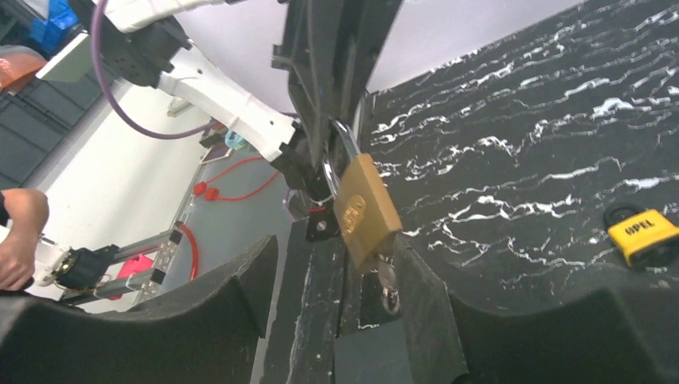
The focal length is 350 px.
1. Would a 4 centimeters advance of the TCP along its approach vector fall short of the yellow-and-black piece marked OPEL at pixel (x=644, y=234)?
yep
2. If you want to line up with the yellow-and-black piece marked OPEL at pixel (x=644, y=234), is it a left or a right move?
right
